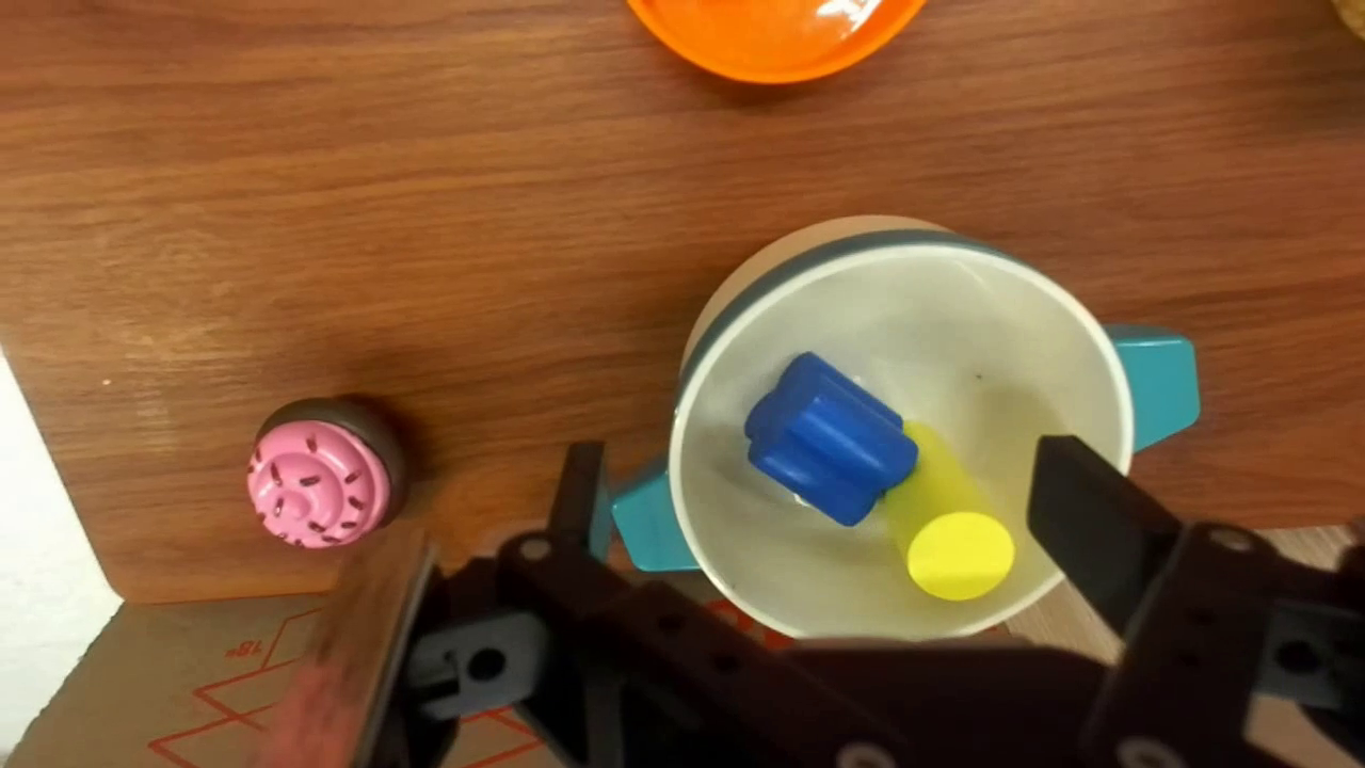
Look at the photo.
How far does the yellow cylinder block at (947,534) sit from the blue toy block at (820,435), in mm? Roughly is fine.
45 mm

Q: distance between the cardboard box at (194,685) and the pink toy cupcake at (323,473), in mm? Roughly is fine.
140 mm

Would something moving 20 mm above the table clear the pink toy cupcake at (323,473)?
no

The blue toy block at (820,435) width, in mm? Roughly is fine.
47 mm

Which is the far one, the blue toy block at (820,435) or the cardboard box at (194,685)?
the cardboard box

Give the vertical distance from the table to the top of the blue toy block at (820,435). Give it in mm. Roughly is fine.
42 mm

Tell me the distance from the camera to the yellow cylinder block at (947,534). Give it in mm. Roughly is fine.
210 mm

